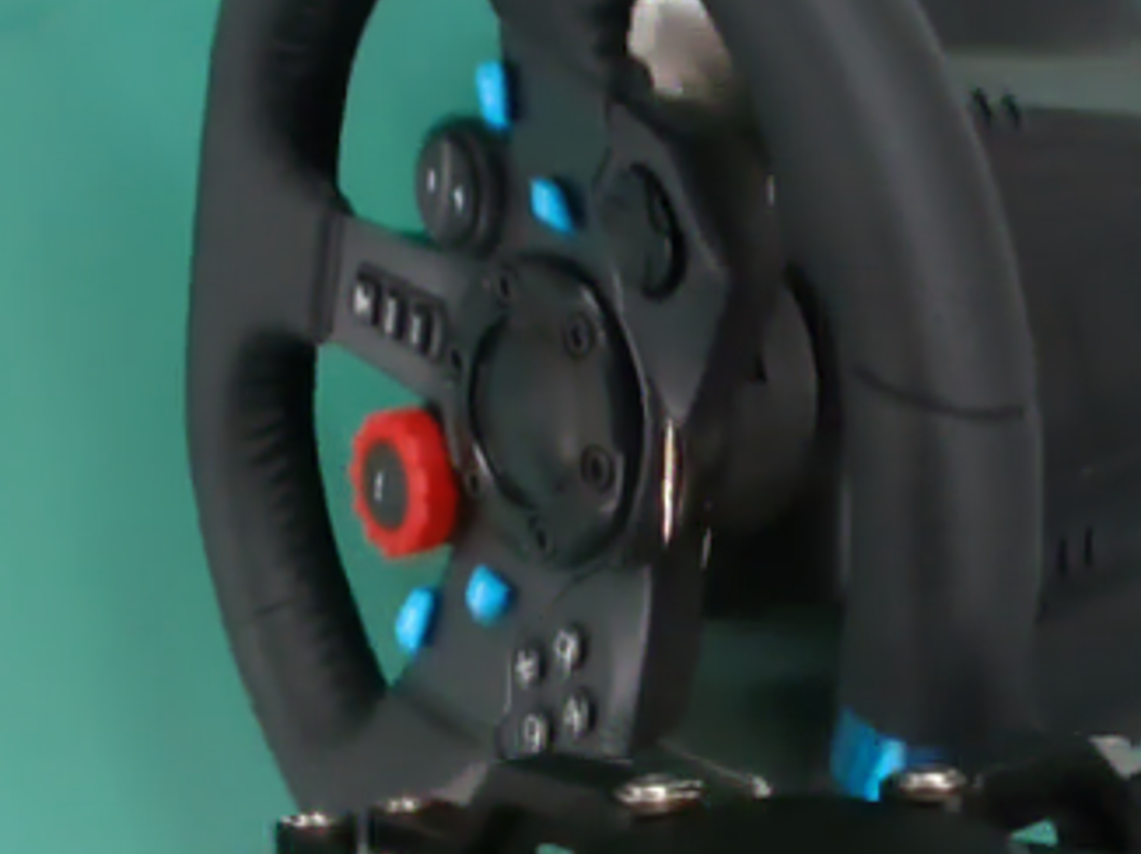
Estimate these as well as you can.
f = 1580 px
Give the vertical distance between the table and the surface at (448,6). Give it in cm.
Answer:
0.0
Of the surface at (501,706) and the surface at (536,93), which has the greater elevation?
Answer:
surface at (536,93)
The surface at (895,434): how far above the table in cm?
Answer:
27.4
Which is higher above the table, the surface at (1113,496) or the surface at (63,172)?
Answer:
surface at (1113,496)
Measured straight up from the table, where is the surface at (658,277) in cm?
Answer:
21.5
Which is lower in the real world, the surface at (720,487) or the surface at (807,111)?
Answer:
surface at (720,487)
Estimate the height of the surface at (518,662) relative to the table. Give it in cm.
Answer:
17.4
